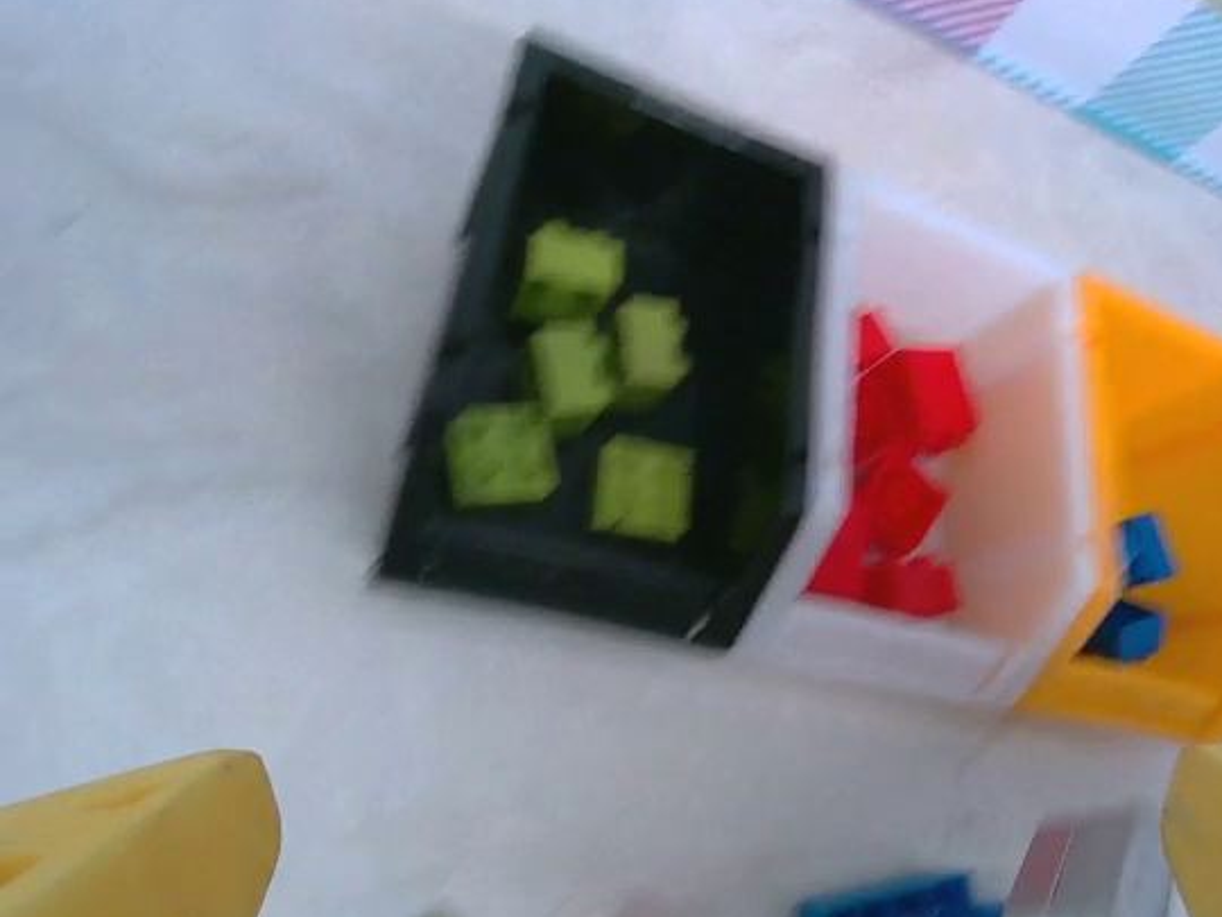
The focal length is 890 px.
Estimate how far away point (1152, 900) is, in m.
0.15
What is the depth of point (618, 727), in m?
0.31
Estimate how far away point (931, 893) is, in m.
0.32
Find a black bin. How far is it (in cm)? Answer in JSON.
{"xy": [725, 254], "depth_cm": 37.7}
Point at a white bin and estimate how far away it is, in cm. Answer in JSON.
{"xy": [1001, 442], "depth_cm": 37.8}
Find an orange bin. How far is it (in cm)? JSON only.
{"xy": [1182, 460], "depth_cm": 43.6}
